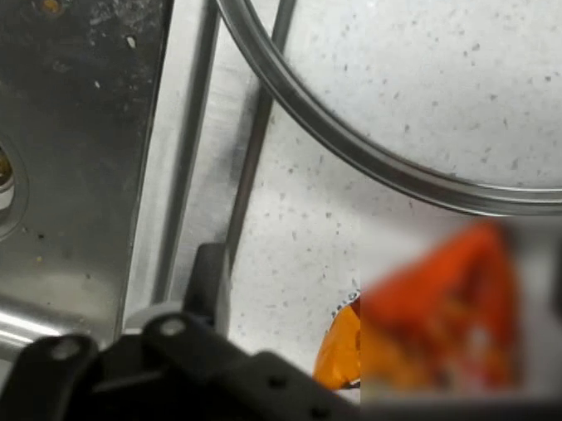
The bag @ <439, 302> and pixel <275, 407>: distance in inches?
6.8 inches
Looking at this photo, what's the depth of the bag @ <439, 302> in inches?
9.7 inches
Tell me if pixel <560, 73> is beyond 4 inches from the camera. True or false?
true
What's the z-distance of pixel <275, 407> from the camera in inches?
3.4 inches
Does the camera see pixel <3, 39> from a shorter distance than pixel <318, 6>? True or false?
false
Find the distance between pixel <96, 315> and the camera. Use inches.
18.3 inches
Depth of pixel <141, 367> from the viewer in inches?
4.3 inches
